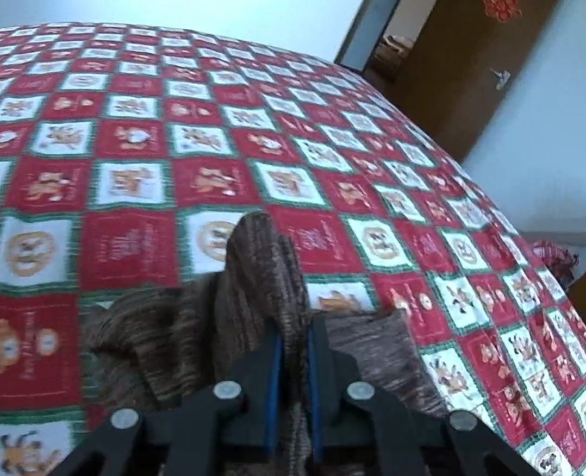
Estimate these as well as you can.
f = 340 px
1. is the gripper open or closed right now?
it looks closed, pinching some fabric.
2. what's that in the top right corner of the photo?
a brown door
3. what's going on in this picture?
a dark gripper is holding up part of a brownish-grey piece of clothing or cloth over a bed with a red, white and green checkered cover.
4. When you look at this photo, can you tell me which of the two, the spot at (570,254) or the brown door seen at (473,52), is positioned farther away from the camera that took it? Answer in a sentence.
Of the spot at (570,254) and the brown door seen at (473,52), the more remote from the camera is the brown door seen at (473,52).
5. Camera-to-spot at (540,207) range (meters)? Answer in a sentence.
The depth of the spot at (540,207) is 1.67 metres.
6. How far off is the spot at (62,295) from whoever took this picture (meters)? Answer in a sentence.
The camera depth at the spot at (62,295) is 0.22 metres.
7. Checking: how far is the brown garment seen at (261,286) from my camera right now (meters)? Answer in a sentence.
The brown garment seen at (261,286) appears at a camera distance of 0.11 metres.
